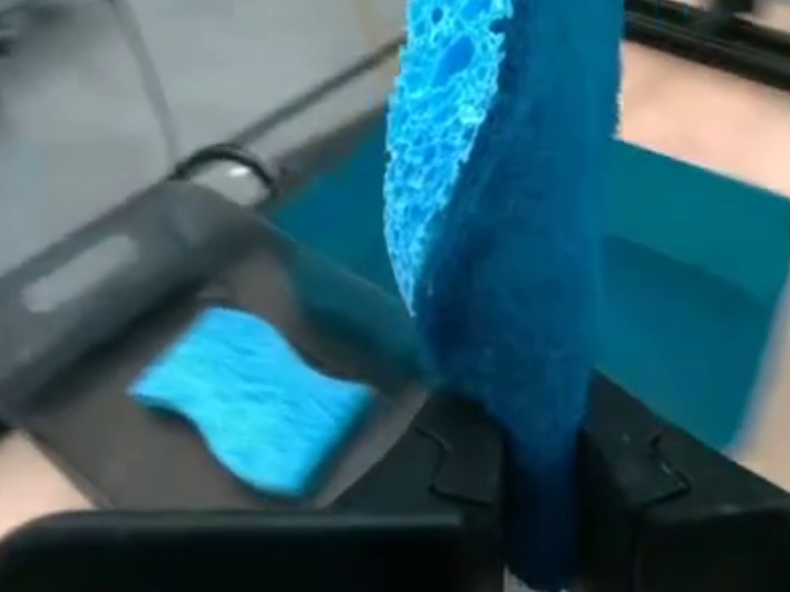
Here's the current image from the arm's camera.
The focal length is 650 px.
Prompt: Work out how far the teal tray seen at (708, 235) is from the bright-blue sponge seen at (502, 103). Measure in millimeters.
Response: Roughly 356 mm

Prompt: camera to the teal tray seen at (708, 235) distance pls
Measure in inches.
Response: Roughly 15.7 in

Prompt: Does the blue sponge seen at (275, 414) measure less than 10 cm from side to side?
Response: Yes

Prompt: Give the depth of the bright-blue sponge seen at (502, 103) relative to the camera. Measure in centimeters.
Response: Roughly 7.7 cm

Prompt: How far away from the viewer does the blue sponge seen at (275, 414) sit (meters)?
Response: Roughly 0.313 m

